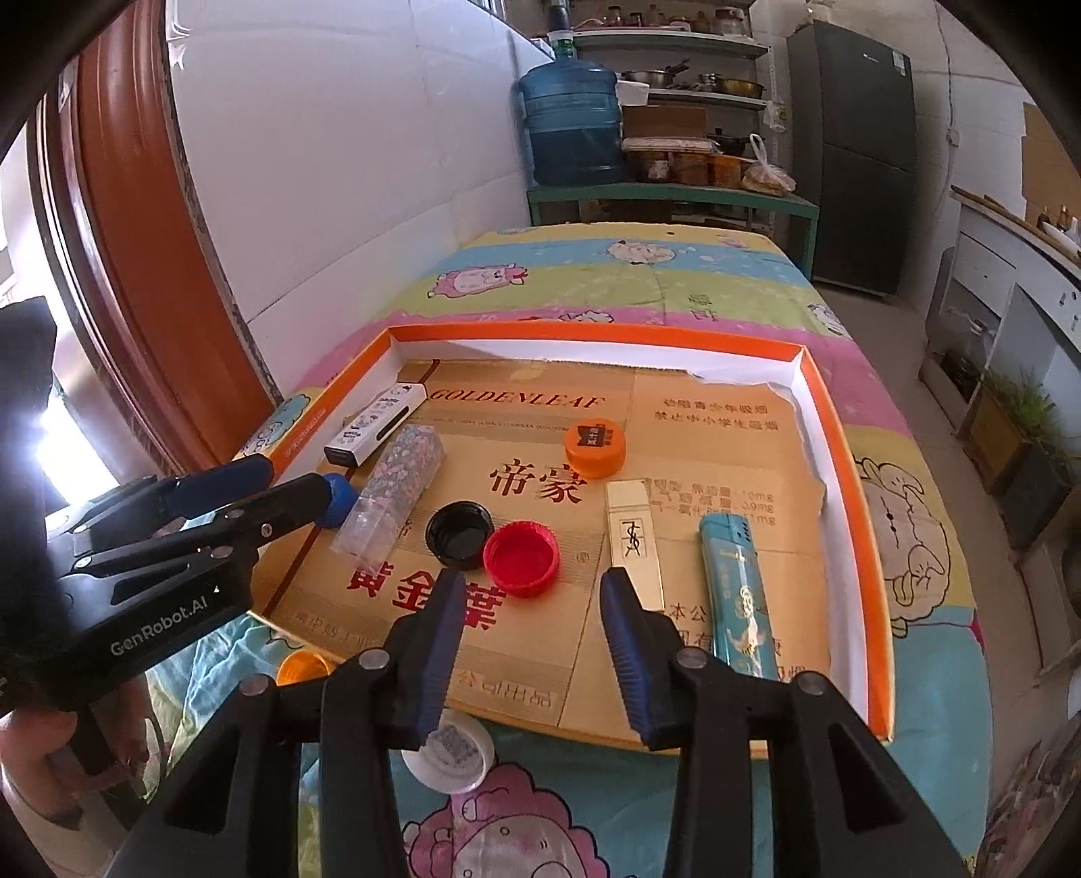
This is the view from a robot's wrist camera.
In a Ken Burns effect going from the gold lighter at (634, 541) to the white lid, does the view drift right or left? left
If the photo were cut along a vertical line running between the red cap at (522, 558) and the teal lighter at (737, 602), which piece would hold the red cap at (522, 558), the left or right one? left
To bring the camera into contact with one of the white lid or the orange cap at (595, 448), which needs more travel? the orange cap
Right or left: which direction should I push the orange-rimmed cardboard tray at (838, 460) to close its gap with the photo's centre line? left
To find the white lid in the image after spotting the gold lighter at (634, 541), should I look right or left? left
